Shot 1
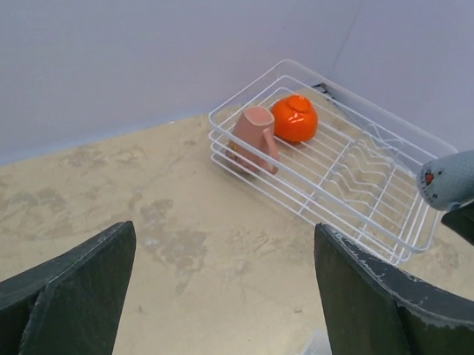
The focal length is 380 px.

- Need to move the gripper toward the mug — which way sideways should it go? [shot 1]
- Right.
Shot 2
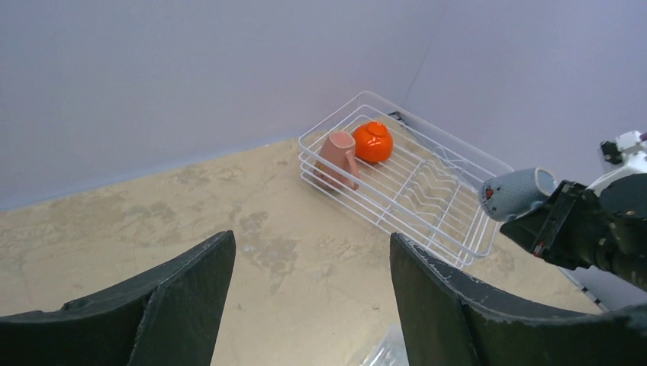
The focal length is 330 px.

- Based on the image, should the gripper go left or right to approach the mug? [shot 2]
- Right.
